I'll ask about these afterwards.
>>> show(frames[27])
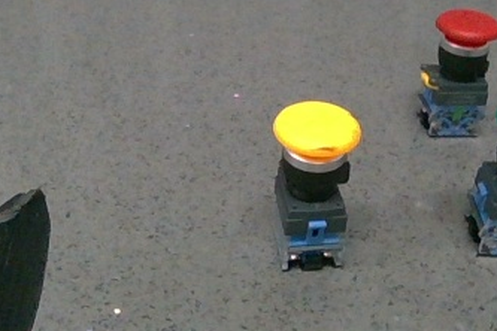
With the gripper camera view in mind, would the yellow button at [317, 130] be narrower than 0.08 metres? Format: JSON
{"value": true}
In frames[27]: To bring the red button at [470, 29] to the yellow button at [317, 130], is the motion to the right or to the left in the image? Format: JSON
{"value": "left"}
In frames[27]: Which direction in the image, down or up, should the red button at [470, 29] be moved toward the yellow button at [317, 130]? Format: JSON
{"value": "down"}
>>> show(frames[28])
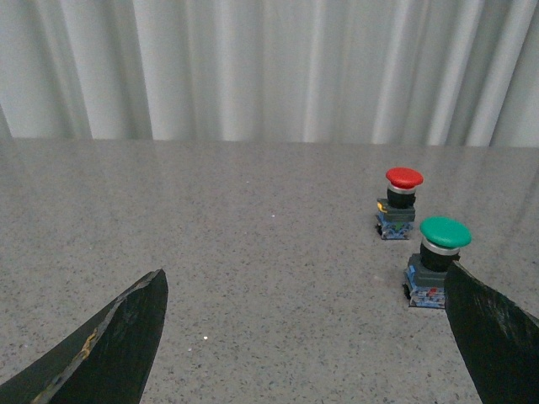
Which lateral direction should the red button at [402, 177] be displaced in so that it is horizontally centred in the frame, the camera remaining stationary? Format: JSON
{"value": "left"}
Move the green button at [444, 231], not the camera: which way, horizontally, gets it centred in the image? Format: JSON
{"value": "left"}
